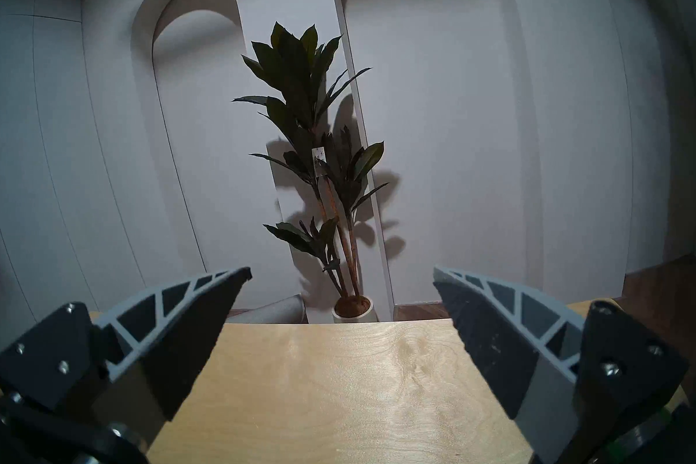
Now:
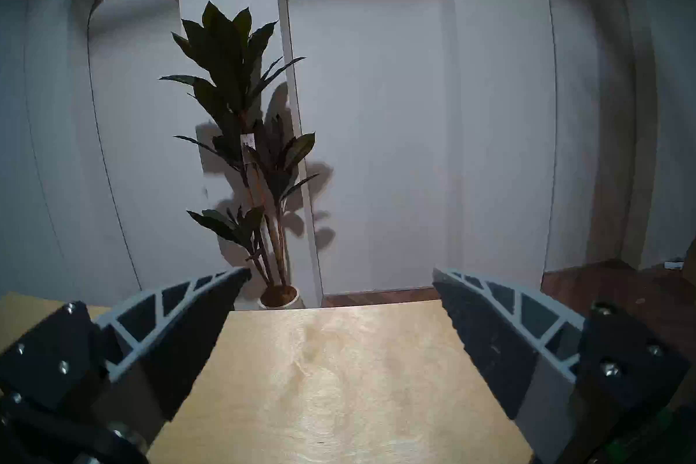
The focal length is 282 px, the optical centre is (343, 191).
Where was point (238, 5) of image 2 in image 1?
[302, 24]
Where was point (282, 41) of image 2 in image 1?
[344, 55]
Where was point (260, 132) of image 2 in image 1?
[330, 145]
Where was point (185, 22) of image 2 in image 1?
[255, 44]
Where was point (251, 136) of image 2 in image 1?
[322, 149]
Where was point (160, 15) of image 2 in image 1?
[223, 39]
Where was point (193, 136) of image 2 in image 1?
[265, 152]
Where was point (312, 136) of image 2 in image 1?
[380, 145]
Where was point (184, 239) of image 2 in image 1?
[257, 251]
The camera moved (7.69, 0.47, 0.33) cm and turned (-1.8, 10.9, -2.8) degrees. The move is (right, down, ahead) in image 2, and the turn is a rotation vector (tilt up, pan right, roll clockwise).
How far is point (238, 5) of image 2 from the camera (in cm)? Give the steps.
Same point in image 1: (302, 24)
Lens distortion: too large to triangulate
Depth ≈ 120.0 cm
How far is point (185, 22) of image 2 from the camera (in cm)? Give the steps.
Same point in image 1: (255, 44)
Lens distortion: too large to triangulate
Depth ≈ 89.1 cm
